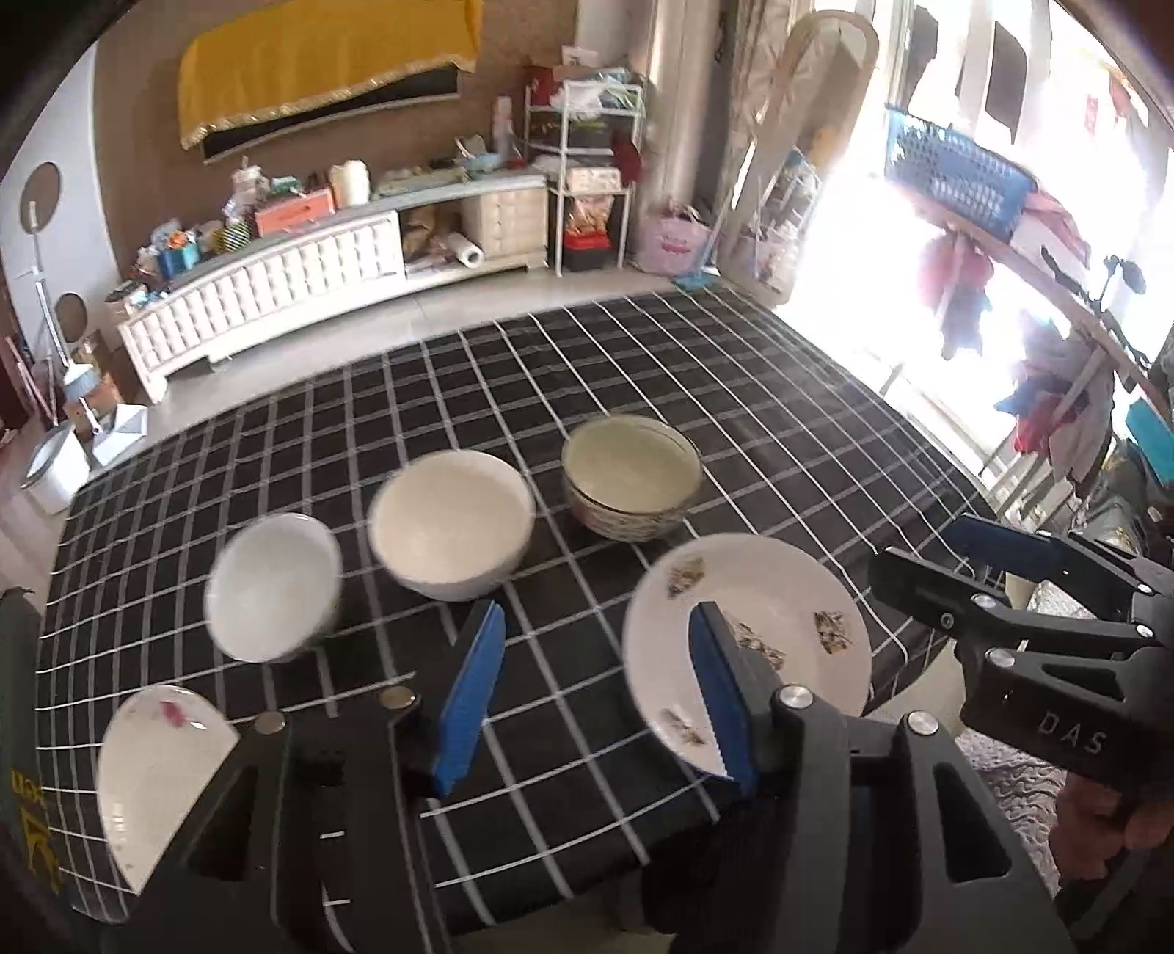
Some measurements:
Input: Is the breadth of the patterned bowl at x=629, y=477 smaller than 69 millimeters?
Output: no
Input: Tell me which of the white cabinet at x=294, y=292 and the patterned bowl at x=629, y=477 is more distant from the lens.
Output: The white cabinet.
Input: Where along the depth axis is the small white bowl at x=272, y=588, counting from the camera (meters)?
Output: About 0.266 meters.
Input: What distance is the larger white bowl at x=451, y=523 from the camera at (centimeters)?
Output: I'd estimate 32.3 centimeters.
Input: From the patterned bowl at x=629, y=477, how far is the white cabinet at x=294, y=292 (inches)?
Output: approx 60.3 inches
